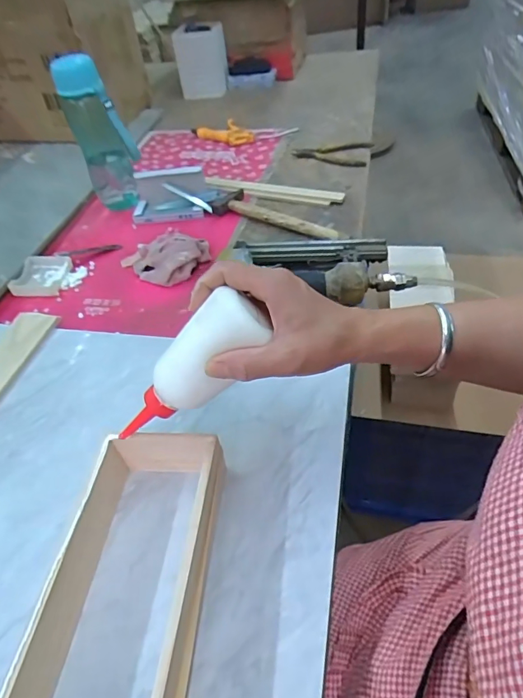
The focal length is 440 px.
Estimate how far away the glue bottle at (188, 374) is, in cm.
35.3
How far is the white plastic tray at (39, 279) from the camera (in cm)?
68.4
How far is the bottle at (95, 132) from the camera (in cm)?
74.7
